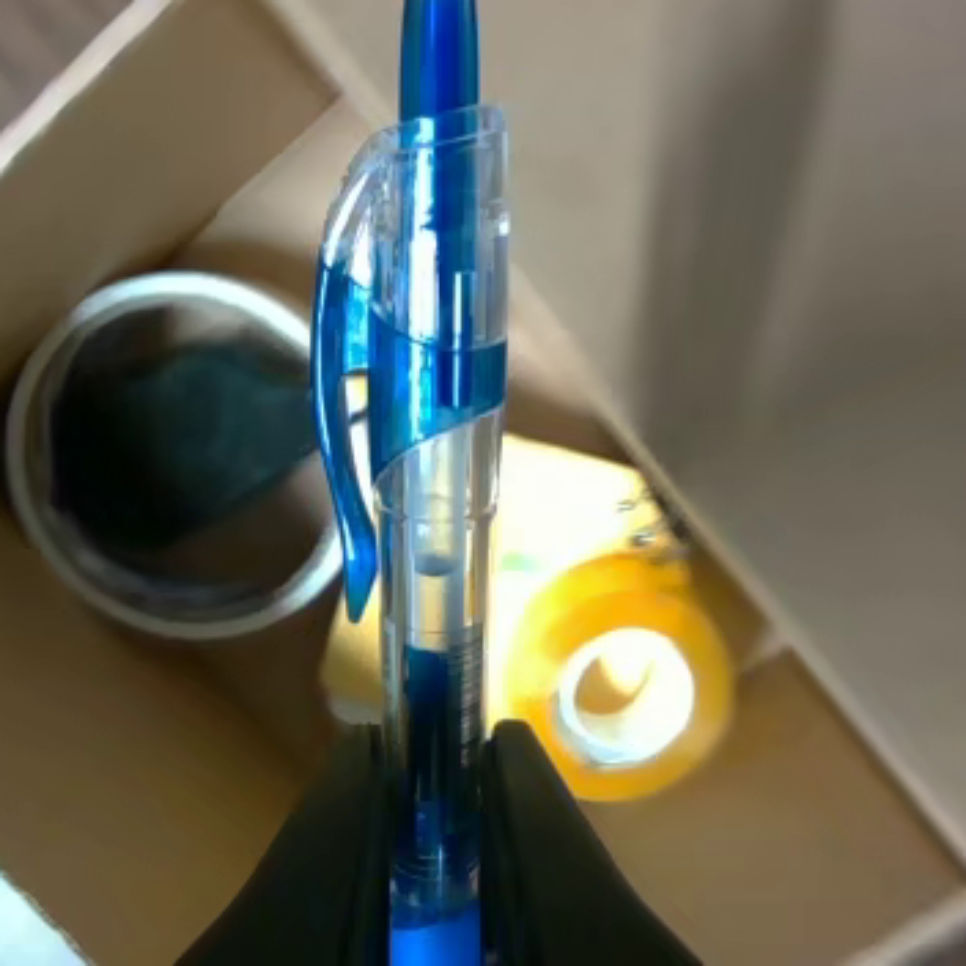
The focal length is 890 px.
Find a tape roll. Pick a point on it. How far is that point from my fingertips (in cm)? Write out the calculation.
Where the fingertips would meet: at (426, 794), depth ≈ 9.5 cm
Tape roll: at (621, 665), depth ≈ 20.7 cm
Forward = object depth − fingertip depth = 20.7 − 9.5 = 11.2 cm
Right of the fingertips ≈ 4.5 cm
Down from the fingertips ≈ 1.1 cm
Distance = √(forward² + right² + down²) = √(11.2² + 4.5² + 1.1²) = 12.1 cm
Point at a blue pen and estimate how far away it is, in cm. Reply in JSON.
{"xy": [415, 248], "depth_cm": 6.5}
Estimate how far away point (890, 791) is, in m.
0.171
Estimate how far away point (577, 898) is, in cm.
5.9
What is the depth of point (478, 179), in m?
0.064
